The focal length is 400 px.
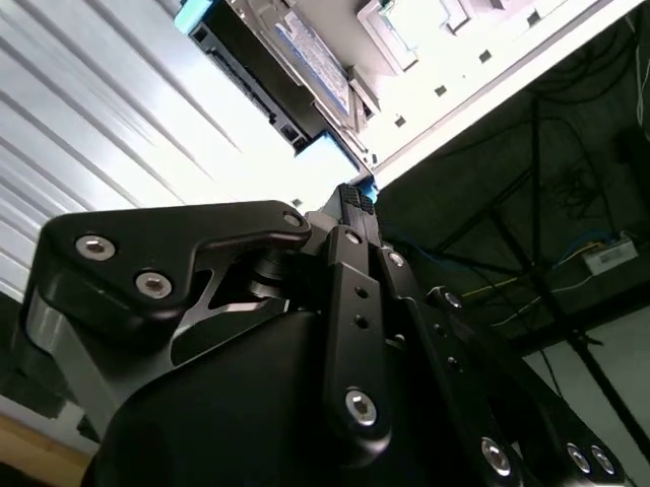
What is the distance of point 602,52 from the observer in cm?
105.5

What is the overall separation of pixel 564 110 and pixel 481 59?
102.6 cm

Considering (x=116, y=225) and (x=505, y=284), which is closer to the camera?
(x=116, y=225)

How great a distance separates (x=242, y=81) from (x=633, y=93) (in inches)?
52.89

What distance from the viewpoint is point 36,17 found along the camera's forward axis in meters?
0.302

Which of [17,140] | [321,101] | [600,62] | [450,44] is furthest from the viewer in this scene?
[600,62]

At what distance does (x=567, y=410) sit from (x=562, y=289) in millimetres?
1636

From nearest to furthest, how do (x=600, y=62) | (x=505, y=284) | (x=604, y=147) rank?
(x=600, y=62) < (x=604, y=147) < (x=505, y=284)

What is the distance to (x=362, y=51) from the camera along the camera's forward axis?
11.87 inches

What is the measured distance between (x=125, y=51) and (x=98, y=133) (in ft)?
0.260

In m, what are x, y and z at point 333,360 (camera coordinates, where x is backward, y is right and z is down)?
(-0.071, 0.002, 0.021)

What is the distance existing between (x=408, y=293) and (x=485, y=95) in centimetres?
27.3

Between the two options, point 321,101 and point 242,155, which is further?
point 242,155

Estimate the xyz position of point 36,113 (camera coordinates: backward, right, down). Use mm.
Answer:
(-343, -248, -111)

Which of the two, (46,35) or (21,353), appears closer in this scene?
(21,353)

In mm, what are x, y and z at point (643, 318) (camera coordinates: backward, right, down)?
(-1452, 1169, 280)

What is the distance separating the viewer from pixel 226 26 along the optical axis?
163mm

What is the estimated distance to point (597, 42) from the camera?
1042 mm

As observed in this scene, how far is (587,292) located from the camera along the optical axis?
1.494 metres

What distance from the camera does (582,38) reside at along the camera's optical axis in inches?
11.83

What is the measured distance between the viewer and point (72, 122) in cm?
34.6

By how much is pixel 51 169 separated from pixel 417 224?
3.731 ft

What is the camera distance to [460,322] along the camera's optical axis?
0.366ft
